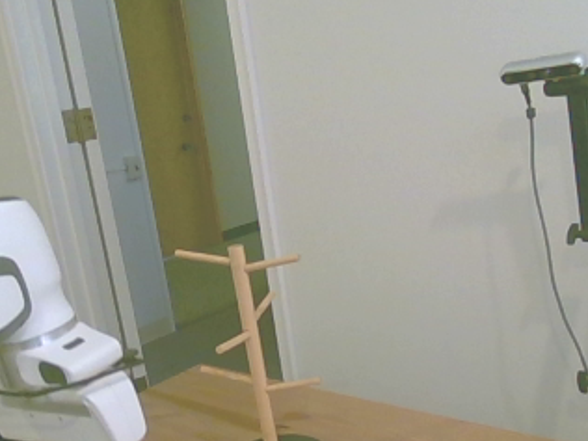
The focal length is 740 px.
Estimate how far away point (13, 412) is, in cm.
76.0
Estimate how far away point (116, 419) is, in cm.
68.1
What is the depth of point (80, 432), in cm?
71.0
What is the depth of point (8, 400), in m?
0.762
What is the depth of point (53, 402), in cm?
72.1
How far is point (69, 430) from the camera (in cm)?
71.9
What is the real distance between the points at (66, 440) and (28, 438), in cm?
6.2
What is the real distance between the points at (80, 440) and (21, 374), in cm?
8.6
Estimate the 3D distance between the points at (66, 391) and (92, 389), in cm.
2.8
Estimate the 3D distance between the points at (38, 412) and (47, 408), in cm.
1.4
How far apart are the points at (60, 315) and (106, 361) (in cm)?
6.6
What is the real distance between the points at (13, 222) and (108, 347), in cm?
14.3
